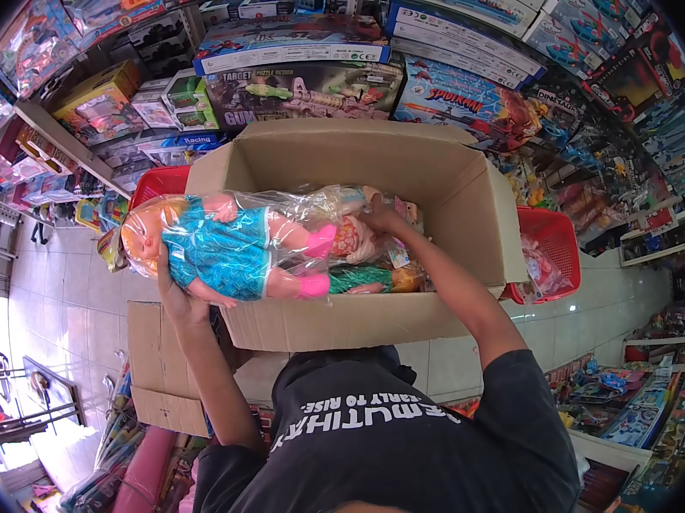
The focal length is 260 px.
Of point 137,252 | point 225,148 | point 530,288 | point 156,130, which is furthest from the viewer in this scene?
point 156,130

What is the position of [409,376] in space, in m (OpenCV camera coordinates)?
(0.128, 0.227, 0.454)

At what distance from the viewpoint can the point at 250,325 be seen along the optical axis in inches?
16.27

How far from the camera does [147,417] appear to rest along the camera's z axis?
1.744 ft

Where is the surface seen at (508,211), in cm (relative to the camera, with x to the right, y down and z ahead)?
(36.9, -10.1, 49.5)

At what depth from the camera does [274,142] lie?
0.46 meters

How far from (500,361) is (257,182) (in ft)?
1.96

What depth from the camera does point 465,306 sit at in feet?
1.15

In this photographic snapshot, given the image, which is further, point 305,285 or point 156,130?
point 156,130

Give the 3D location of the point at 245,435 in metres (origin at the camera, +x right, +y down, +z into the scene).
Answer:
(-0.150, 0.281, 0.321)

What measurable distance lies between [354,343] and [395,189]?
0.43m

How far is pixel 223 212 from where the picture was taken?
0.964 ft

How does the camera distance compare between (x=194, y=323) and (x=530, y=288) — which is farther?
(x=530, y=288)

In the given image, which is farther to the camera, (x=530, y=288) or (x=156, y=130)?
(x=156, y=130)

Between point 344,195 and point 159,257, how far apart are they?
0.43m

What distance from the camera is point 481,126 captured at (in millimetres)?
582

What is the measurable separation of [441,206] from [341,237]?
317 millimetres

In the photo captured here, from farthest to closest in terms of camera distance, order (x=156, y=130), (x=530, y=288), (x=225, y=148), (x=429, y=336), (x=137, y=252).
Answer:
(x=156, y=130) → (x=530, y=288) → (x=429, y=336) → (x=225, y=148) → (x=137, y=252)

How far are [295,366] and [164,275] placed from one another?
32.8cm

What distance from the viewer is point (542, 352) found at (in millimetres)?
1539

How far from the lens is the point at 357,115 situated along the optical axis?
1.948ft

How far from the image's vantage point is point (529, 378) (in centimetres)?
20.5

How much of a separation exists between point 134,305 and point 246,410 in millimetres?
528
